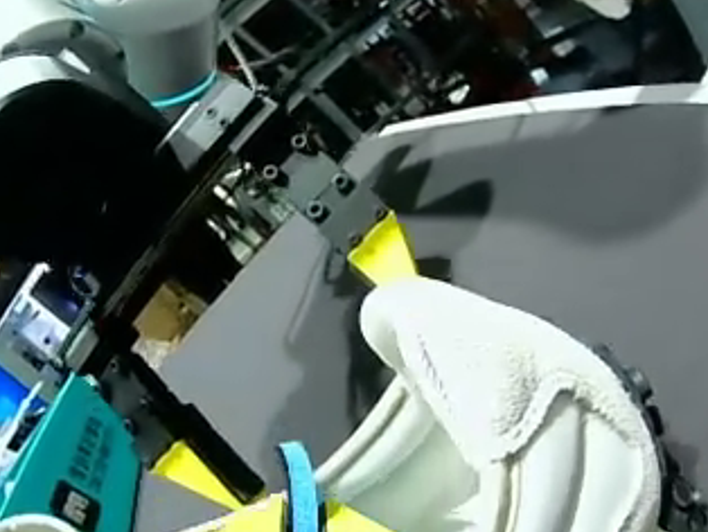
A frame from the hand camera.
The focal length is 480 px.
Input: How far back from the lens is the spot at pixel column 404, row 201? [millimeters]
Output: 516mm
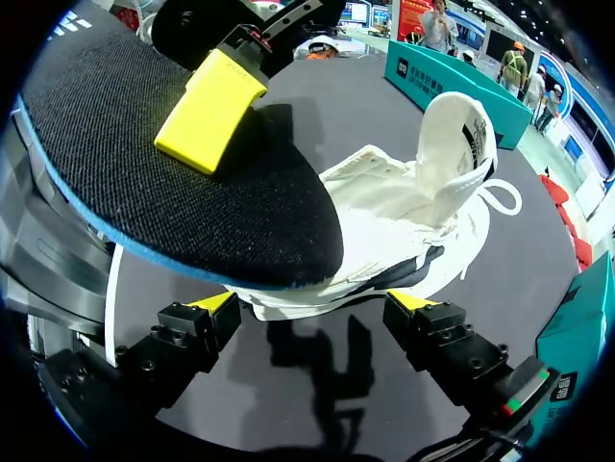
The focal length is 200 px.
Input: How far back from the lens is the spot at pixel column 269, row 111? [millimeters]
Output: 383mm
